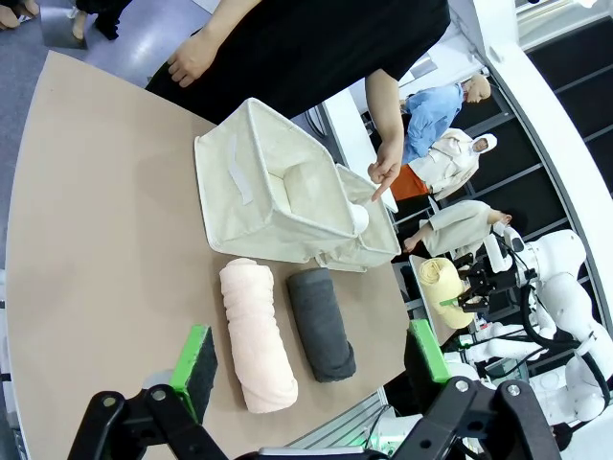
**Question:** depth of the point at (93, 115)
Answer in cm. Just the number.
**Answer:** 40.2

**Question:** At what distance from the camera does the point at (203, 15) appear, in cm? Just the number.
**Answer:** 266.2

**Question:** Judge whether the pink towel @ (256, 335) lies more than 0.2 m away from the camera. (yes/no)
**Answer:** Yes.

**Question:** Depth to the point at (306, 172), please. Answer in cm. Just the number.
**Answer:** 75.4

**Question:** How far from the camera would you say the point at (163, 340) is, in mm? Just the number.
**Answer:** 379

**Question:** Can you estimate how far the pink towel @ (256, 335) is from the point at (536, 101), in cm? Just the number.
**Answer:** 446.7

